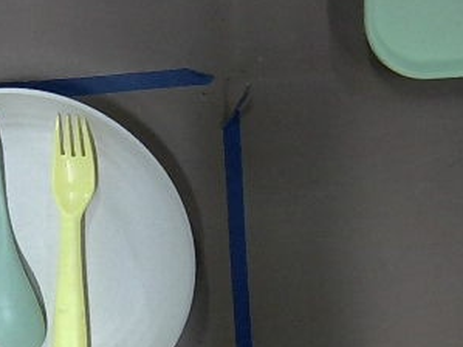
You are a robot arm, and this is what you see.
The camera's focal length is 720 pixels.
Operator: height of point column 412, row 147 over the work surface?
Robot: Its height is 0 mm.
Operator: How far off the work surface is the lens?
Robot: The camera is at 425 mm.
